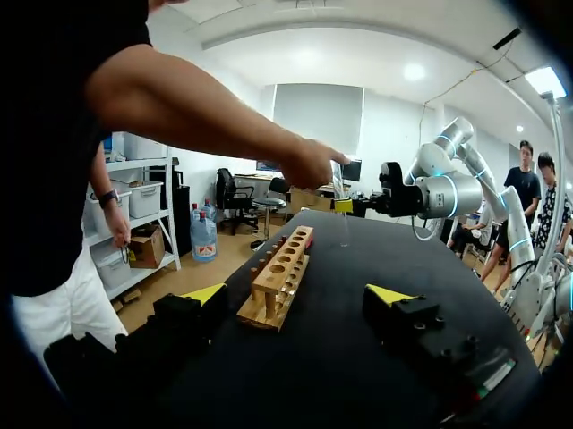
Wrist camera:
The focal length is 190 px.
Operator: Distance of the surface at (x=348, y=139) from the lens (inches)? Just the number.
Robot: 102.9
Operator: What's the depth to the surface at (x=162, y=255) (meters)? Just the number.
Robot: 1.327
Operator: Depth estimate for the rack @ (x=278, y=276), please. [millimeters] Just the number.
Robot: 243
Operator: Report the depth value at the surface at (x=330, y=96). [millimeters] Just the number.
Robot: 2483
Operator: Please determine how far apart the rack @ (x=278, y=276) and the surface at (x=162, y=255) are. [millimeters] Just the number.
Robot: 1589
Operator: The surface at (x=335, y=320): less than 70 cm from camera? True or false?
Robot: true
